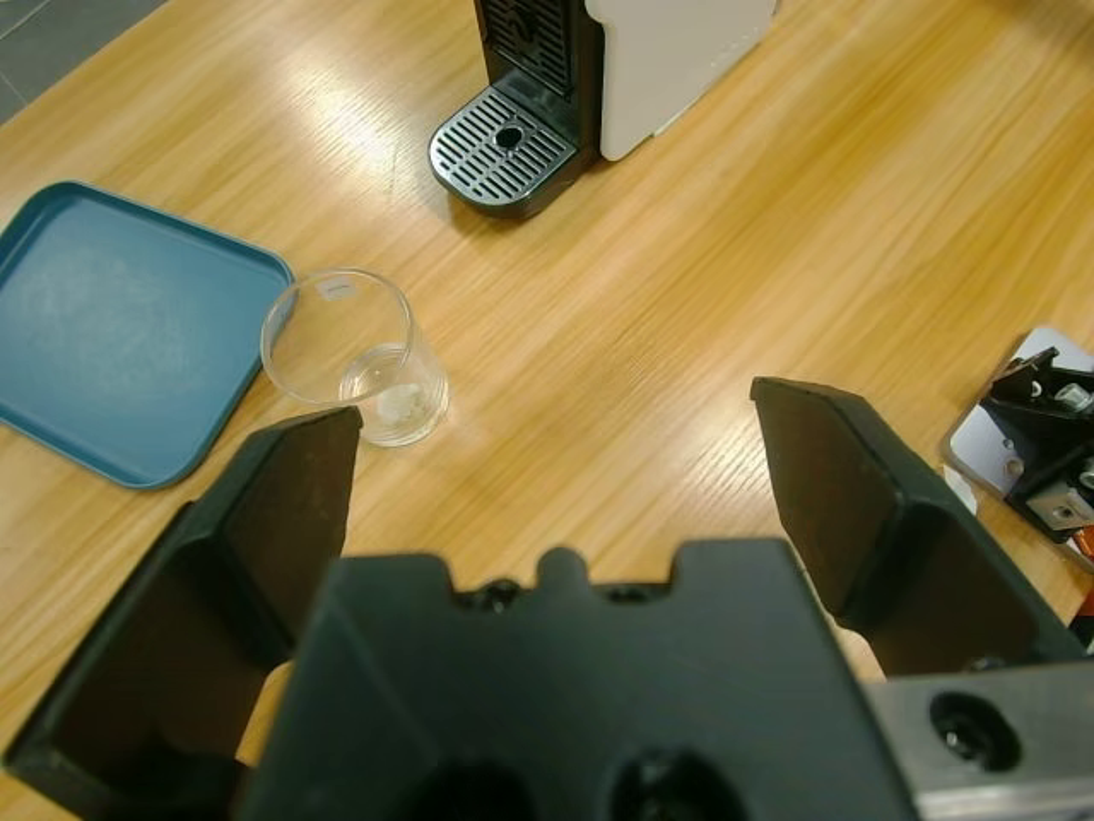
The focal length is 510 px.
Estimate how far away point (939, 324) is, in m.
0.316
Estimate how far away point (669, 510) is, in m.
0.292
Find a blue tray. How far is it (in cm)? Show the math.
Location: (134, 307)
Endpoints: (71, 457), (161, 214)
Size in the image = √((161 − 71)² + (457 − 214)²) = 259 px
Actual size ≈ 17.7 cm
Distance = focal length × actual size ÷ size in the image = 510 × 17.7 ÷ 259 = 34.9 cm
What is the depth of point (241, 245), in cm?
33.7
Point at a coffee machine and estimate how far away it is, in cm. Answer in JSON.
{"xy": [590, 76], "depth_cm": 28.4}
